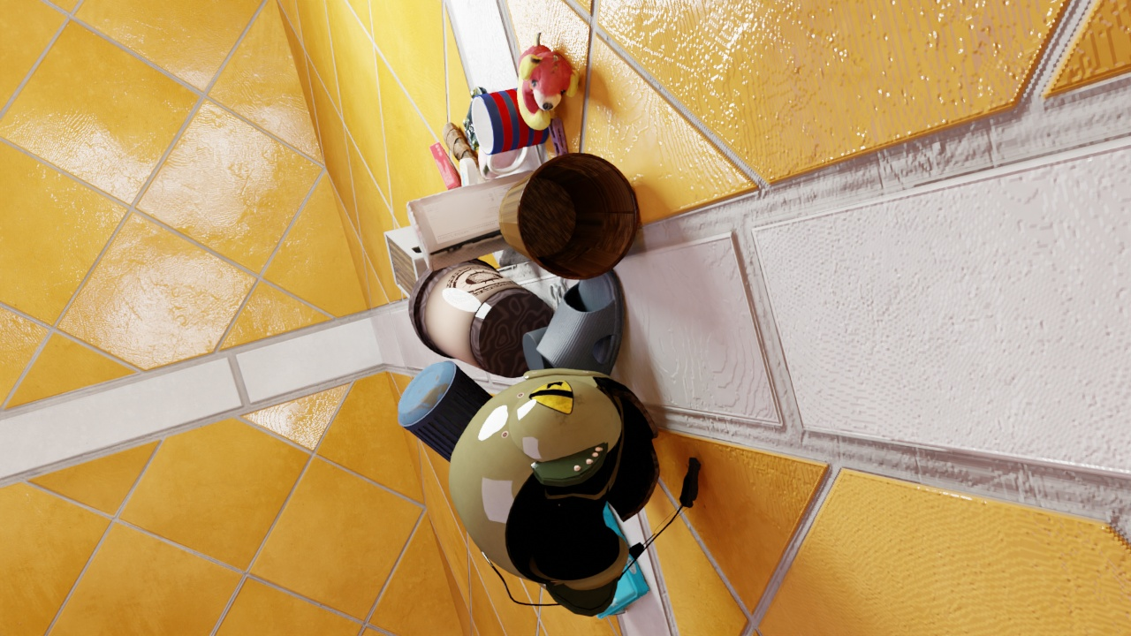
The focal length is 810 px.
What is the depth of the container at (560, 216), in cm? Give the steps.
Edge pixels: (498, 215), (640, 215)
Actual span ≈ 16.2 cm
Apparent span = 640 - 498 = 142 px
Depth = focal length * actual span / apparent span = 810 * 16.2 / 142 = 92.4 cm
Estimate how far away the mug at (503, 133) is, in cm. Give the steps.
Edge pixels: (508, 89), (508, 174)
Actual span ≈ 11.0 cm
Apparent span = 174 - 89 = 85 px
Depth = focal length * actual span / apparent span = 810 * 11.0 / 85 = 104.8 cm
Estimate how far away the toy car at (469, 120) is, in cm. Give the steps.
Edge pixels: (480, 86), (471, 148)
Actual span ≈ 9.1 cm
Apparent span = sqrt((480 - 471)^2 + (148 - 86)^2) = 63 px
Depth = focal length * actual span / apparent span = 810 * 9.1 / 63 = 117.0 cm
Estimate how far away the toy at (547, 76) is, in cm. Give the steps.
Edge pixels: (568, 59), (522, 118)
Actual span ≈ 8.6 cm
Apparent span = sqrt((568 - 522)^2 + (118 - 59)^2) = 75 px
Depth = focal length * actual span / apparent span = 810 * 8.6 / 75 = 92.9 cm
